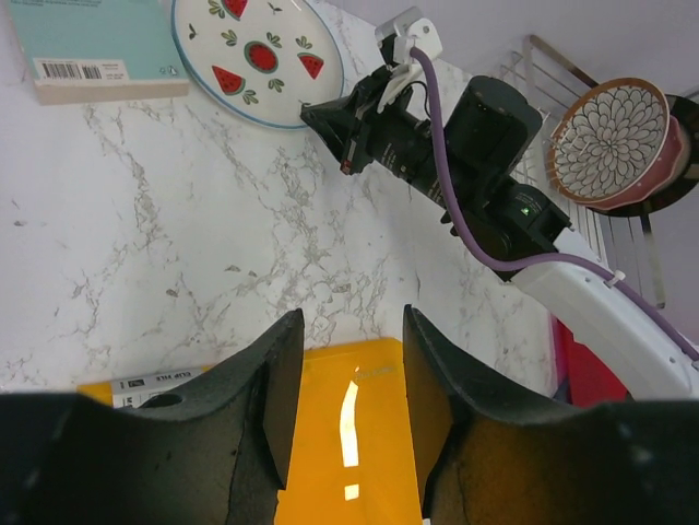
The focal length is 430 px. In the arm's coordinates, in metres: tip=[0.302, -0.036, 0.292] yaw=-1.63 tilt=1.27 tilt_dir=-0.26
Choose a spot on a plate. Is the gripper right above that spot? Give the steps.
Plate: at (263, 57)
Going straight down, the gripper lands at: (184, 376)
Error right in the picture ~ 0.041 m
Error up in the picture ~ 0.359 m
Picture right, in the arm's axes = (cos(yaw), sin(yaw)) = (cos(-1.63), sin(-1.63)) = (-0.059, -0.998)
Picture up, in the arm's axes = (-sin(yaw), cos(yaw)) = (0.998, -0.059)
Move = error right * picture right + error up * picture up = 0.041 * (-0.059, -0.998) + 0.359 * (0.998, -0.059) = (0.356, -0.062) m
New position = tip + move = (0.302, -0.036) + (0.356, -0.062) = (0.658, -0.098) m
Length of the move = sqrt(0.356**2 + (-0.062)**2) = 0.361 m
Lined up (within 0.02 m)? 0.361 >= 0.02, so no
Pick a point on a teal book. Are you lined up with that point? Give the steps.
Teal book: at (91, 49)
Going straight down, the gripper lands at: (184, 376)
Error right in the picture ~ -0.119 m
Error up in the picture ~ 0.271 m
Picture right, in the arm's axes = (cos(yaw), sin(yaw)) = (cos(-1.63), sin(-1.63)) = (-0.059, -0.998)
Picture up, in the arm's axes = (-sin(yaw), cos(yaw)) = (0.998, -0.059)
Move = error right * picture right + error up * picture up = -0.119 * (-0.059, -0.998) + 0.271 * (0.998, -0.059) = (0.277, 0.103) m
New position = tip + move = (0.302, -0.036) + (0.277, 0.103) = (0.579, 0.067) m
Length of the move = sqrt(0.277**2 + 0.103**2) = 0.296 m
Lined up (within 0.02 m)? 0.296 >= 0.02, so no
